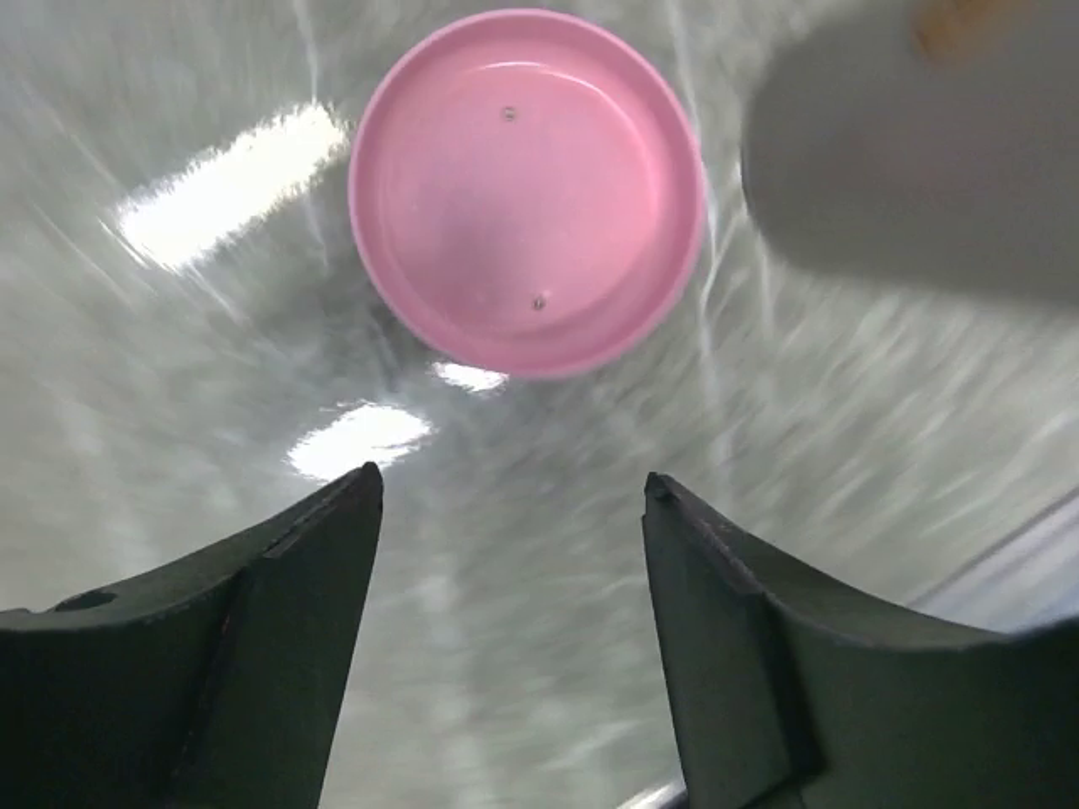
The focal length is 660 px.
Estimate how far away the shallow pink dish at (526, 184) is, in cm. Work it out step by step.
Actual span ≈ 11.3 cm
Edge pixels: (349, 193), (702, 193)
Apparent span = 702 - 349 = 353 px
Depth = focal length * actual span / apparent span = 660 * 11.3 / 353 = 21.1 cm
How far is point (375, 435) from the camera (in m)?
0.248
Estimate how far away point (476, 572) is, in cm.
27.7
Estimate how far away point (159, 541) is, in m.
0.240
